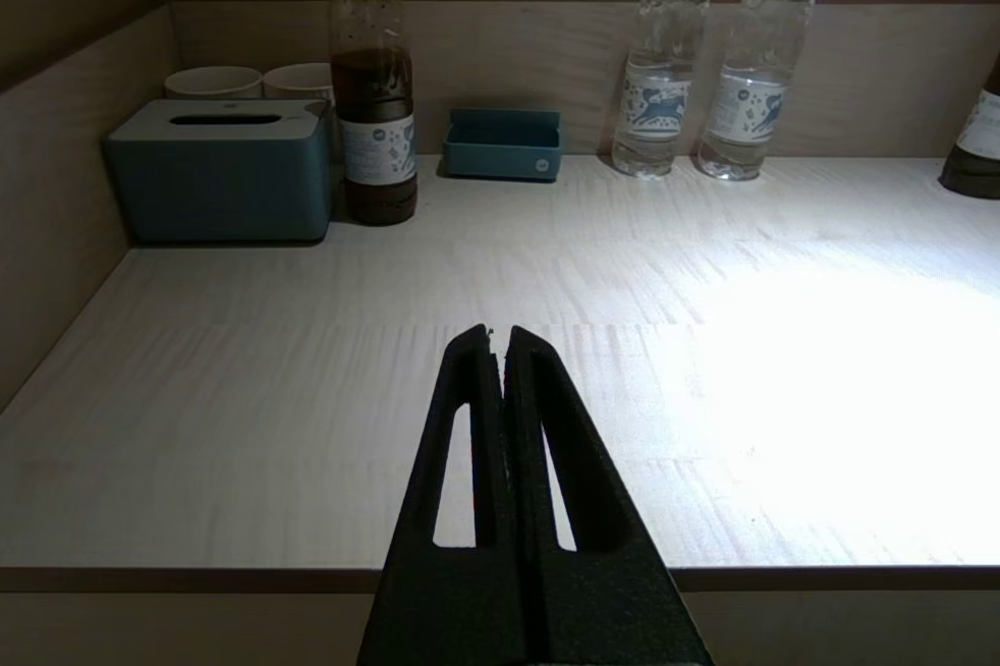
If you could just squeeze the printed label at [376, 141] through an opening, would the teal box at [217, 161] make it through that same opening?
No.
If the printed label at [376, 141] and the teal box at [217, 161] were moved into a crowded drawer, which would need the larger clear patch, the printed label at [376, 141] or the teal box at [217, 161]?
The teal box.
Would the teal box at [217, 161] have to move leftward in the picture to reach its centre?
No.
